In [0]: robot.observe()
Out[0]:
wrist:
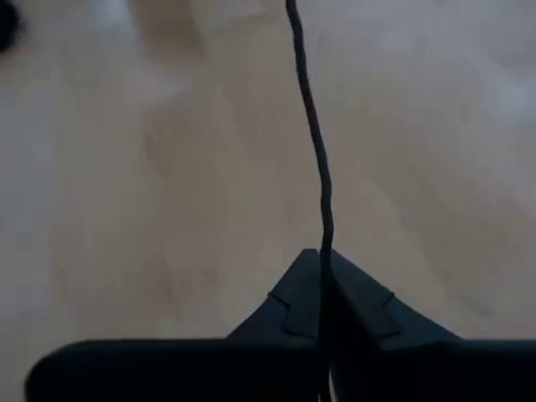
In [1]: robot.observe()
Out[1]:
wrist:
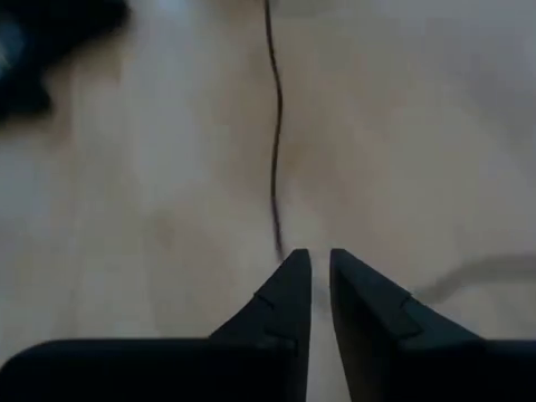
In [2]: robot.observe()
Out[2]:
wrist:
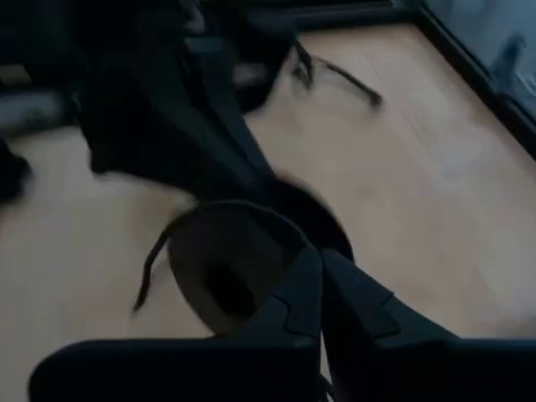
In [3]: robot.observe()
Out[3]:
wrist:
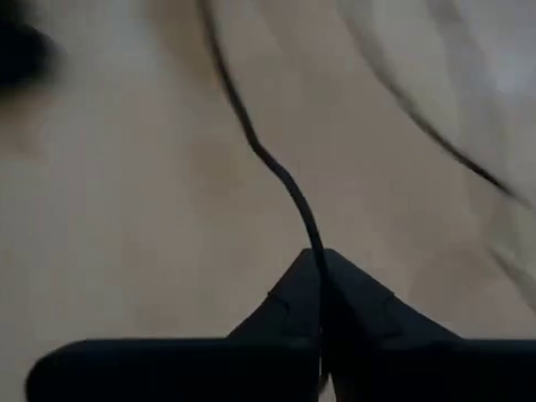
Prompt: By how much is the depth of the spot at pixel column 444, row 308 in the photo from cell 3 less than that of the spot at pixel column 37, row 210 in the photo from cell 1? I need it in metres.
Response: 0.070

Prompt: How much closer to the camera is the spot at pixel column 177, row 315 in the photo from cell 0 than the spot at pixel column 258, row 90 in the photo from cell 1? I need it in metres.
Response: 0.095

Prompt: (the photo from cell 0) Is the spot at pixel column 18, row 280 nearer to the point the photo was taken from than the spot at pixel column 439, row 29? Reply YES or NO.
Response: YES

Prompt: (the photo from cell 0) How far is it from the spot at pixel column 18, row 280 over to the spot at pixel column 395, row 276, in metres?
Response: 0.140

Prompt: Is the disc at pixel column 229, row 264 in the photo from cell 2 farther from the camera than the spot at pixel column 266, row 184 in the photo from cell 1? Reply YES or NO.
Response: NO

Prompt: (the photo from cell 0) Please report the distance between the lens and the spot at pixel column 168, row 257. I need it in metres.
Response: 0.139

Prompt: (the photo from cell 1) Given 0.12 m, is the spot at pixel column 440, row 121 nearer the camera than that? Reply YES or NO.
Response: NO

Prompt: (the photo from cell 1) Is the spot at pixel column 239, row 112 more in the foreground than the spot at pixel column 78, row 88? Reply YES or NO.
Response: YES

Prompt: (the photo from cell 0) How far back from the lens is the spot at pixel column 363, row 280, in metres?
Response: 0.082

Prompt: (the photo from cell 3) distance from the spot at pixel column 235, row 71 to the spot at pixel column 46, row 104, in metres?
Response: 0.133

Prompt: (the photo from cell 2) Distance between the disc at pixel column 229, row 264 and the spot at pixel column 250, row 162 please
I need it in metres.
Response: 0.042

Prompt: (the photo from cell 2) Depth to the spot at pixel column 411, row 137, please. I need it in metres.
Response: 0.358

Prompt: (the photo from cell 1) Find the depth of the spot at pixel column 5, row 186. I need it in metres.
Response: 0.253

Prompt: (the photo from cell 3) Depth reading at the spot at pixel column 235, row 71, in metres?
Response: 0.248

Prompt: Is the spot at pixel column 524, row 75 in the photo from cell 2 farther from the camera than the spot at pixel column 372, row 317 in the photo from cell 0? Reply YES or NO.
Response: YES

